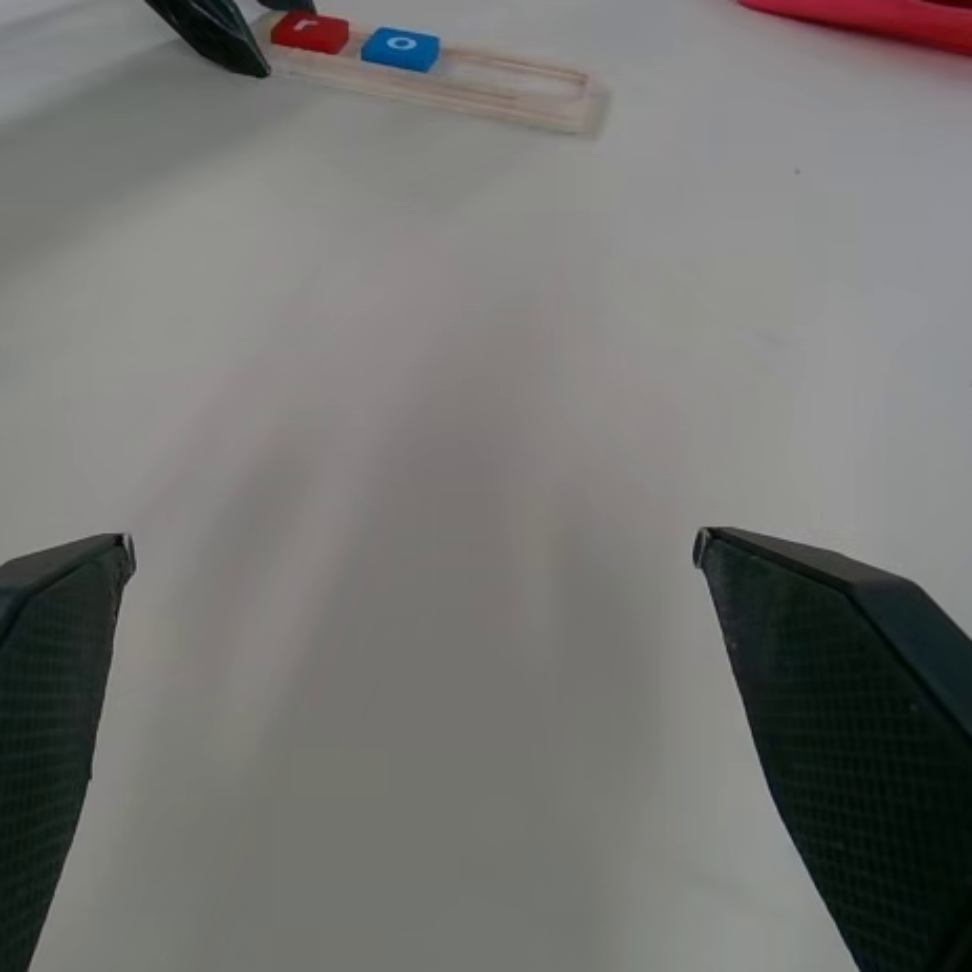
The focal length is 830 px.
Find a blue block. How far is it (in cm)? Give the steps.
Location: (412, 51)
Opposite edges: (365, 42), (439, 55)
Size in pixels = √((439 − 365)² + (55 − 42)²) = 75 px
Actual size ≈ 3.5 cm
Distance from the camera = focal length × actual size ÷ size in pixels = 830 × 3.5 ÷ 75 = 38.7 cm
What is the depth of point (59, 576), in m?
0.08
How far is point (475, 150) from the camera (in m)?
0.35
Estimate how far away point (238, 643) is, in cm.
17.9
